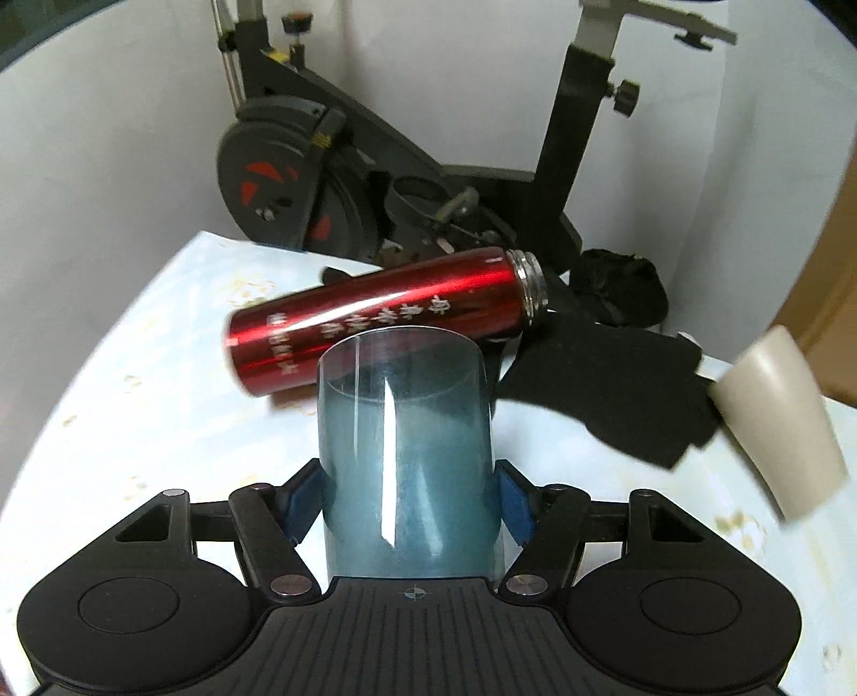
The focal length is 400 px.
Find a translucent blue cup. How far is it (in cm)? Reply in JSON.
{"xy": [405, 445], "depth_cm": 11.3}
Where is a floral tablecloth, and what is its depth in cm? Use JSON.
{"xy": [134, 418], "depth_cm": 29.3}
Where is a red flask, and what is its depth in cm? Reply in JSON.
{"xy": [375, 316], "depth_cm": 23.1}
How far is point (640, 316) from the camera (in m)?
0.836
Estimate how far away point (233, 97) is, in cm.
85.3
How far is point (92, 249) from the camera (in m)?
0.750
